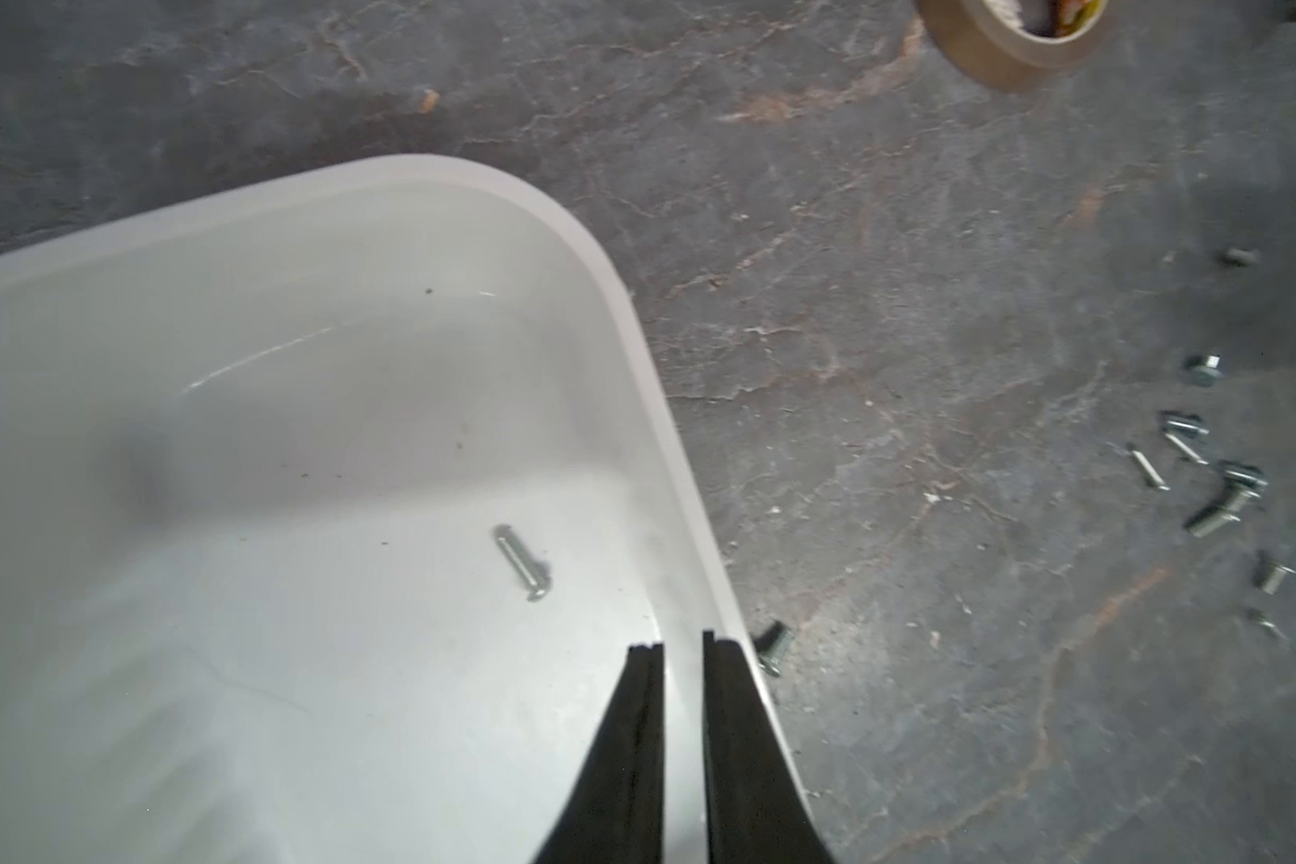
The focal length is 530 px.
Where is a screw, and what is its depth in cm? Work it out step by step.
Location: (533, 574)
Opposite edges: (502, 524), (543, 595)
Size in the image = sqrt((543 - 502)^2 + (595 - 524)^2) = 82 px
Actual size: about 2.7 cm
Depth = focal length * actual size / size in the image = 530 * 2.7 / 82 = 17.5 cm
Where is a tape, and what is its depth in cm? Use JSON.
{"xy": [1003, 55], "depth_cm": 22.3}
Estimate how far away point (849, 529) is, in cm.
21.4
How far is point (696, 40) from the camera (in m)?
0.207
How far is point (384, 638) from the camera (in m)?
0.171
